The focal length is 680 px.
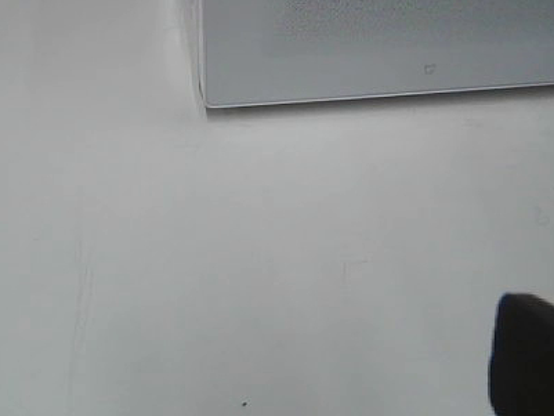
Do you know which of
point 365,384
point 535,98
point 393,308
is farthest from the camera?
point 535,98

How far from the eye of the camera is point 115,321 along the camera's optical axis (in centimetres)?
41.0

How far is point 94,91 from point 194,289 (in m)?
0.21

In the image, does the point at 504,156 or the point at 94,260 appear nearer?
the point at 94,260

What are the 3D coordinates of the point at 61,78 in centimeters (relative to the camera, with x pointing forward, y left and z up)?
(55.0, 17.8, 10.7)

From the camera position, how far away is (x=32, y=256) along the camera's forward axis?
436mm

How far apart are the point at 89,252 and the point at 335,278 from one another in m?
0.16

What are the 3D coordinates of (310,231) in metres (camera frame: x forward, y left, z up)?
(0.463, -0.022, -0.016)

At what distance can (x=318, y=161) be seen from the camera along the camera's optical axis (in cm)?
50.5

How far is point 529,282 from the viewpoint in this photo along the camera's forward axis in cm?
44.6

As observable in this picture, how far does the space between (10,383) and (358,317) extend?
20.7 cm

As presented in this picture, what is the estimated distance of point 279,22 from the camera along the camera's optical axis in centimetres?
46.2

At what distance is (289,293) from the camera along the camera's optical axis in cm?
43.0

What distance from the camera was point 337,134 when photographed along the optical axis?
52.4 cm

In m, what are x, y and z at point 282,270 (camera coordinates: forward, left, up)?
(0.441, -0.003, -0.040)

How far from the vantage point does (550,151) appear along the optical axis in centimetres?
52.3

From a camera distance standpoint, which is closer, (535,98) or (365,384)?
(365,384)

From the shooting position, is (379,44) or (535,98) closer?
(379,44)

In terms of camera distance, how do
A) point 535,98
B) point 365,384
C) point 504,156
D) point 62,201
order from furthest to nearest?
1. point 535,98
2. point 504,156
3. point 62,201
4. point 365,384

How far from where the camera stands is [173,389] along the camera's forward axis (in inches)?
15.17

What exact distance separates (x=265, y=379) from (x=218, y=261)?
0.09 metres

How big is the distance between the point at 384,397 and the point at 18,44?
1.372 feet

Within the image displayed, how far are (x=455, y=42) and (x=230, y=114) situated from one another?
0.571ft
